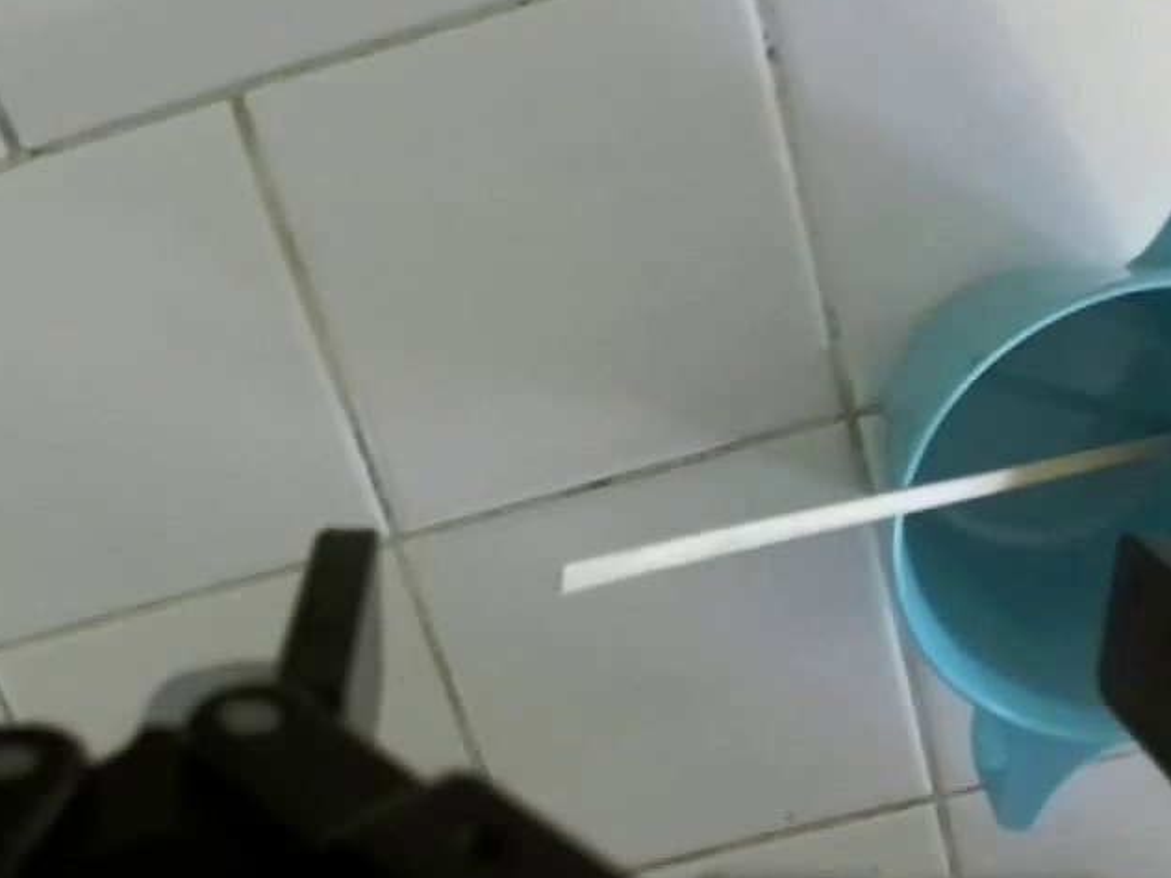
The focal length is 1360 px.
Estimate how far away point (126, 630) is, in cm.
34.3
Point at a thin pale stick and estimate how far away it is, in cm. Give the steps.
Pixel: (732, 538)
Edge pixels: (561, 579), (1168, 440)
Span in the image = sqrt((1168 - 561)^2 + (579 - 440)^2) = 623 px
Actual span: about 14.6 cm
Distance from the camera = focal length * actual span / span in the image = 1360 * 14.6 / 623 = 31.9 cm
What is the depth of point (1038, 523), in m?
0.33
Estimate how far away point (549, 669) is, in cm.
34.5
